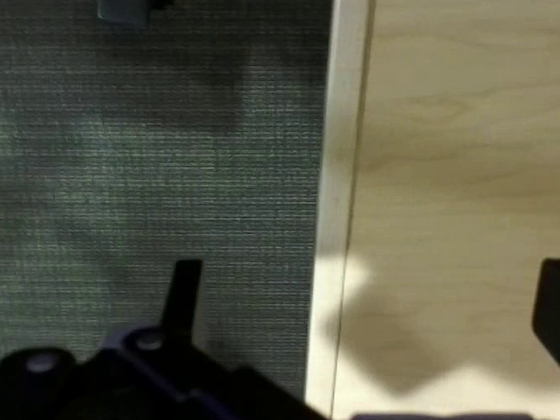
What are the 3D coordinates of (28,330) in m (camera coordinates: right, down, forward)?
(-0.499, 0.239, 1.194)

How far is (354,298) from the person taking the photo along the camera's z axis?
376 mm

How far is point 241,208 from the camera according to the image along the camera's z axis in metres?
1.106

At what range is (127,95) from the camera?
104.0 cm

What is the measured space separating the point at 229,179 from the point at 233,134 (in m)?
0.083

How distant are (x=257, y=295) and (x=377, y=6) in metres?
0.893

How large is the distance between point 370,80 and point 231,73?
730 mm

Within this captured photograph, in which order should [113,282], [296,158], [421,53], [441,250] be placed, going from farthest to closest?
[113,282]
[296,158]
[441,250]
[421,53]

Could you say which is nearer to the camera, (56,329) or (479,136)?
(479,136)

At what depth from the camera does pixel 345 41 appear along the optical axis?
11.99 inches

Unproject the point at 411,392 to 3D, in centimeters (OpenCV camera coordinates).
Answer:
(8.6, 12.0, 40.4)

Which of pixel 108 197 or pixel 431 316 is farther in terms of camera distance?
pixel 108 197

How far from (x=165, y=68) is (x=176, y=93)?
44 millimetres

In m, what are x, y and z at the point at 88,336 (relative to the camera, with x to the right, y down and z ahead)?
(-0.381, 0.250, 1.197)

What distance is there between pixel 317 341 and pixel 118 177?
2.565 feet

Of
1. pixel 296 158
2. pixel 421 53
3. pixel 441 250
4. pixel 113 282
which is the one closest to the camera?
pixel 421 53

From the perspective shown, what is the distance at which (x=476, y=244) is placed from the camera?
0.363 metres

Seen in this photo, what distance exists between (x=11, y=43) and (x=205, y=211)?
16.98 inches

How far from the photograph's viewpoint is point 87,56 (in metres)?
1.020

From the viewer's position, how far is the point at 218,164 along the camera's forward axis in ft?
3.541

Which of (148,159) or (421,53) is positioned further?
(148,159)

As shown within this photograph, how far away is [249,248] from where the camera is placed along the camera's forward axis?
44.58 inches

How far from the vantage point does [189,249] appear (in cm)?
113.3
